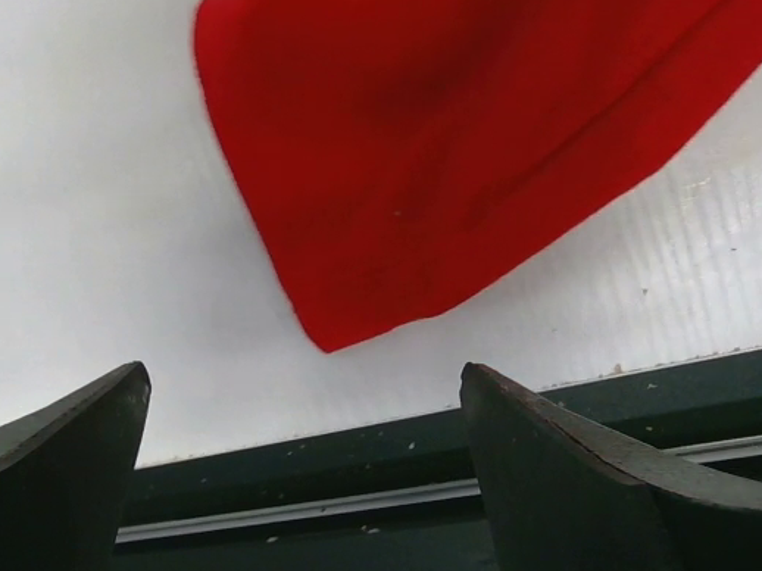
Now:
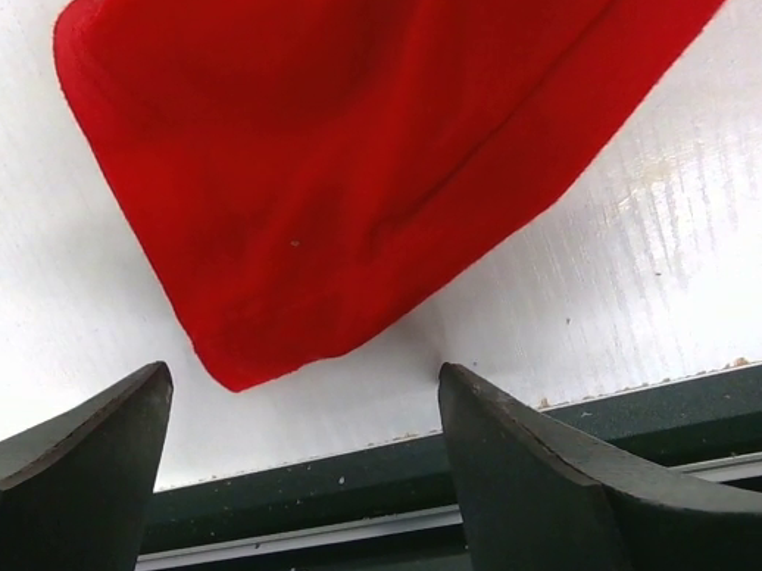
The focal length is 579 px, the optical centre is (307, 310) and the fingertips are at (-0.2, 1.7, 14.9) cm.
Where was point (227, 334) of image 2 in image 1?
[325, 297]
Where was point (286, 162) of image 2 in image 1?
[396, 139]
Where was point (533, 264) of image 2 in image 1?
[617, 237]
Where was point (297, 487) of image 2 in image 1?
[368, 452]
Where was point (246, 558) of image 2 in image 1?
[313, 519]
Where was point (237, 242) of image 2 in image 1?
[344, 210]
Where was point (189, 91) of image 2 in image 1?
[316, 73]
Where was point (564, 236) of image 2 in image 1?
[647, 212]
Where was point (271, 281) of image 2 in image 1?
[374, 247]
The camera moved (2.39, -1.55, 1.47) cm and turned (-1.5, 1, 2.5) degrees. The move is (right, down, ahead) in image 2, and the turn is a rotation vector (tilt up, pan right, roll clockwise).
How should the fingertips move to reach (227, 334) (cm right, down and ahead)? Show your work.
Match in image 1: (325, 297)
Lens distortion: small
Corrected for the turn = (325, 297) rotated by (1.5, -1, -2.5) degrees = (314, 281)
Shift in x = 314 − 227 = 87 px
Pixels from centre = 314 − 307 = 7 px
Depth = (focal length × move right − pixels from centre × move ahead) / shift = (579 × 2.39 − 7 × 1.47) / 87 = (1383.81 − 10.29) / 87 = 1373.52 / 87 = 15.8 cm
Right of the camera = (x − centre x) × depth / focal length = (227 − 307) × 15.8 / 579 = -2.2 cm
Down from the camera = (y − centre y) × depth / focal length = (334 − 310) × 15.8 / 579 = 0.7 cm
Offset = (right, down, depth) − fingertips = (-2.2, 0.7, 15.8) − (-0.2, 1.7, 14.9) = (-2.0, -1.0, 0.9) cm
Would the fingertips close on that exact spot? maybe
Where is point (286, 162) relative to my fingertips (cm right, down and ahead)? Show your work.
Match in image 1: (396, 139)
Lens distortion: small
Corrected for the turn = (396, 139) rotated by (1.5, -1, -2.5) degrees = (378, 119)
Shift in x = 378 − 286 = 92 px
Pixels from centre = 378 − 307 = 71 px
Depth = (focal length × move right − pixels from centre × move ahead) / shift = (579 × 2.39 − 71 × 1.47) / 92 = (1383.81 − 104.37) / 92 = 1279.44 / 92 = 13.9 cm
Right of the camera = (x − centre x) × depth / focal length = (286 − 307) × 13.9 / 579 = -0.5 cm
Down from the camera = (y − centre y) × depth / focal length = (162 − 310) × 13.9 / 579 = -3.6 cm
Offset = (right, down, depth) − fingertips = (-0.5, -3.6, 13.9) − (-0.2, 1.7, 14.9) = (-0.3, -5.3, -1.0) cm
Would the fingertips close on that exact spot? no
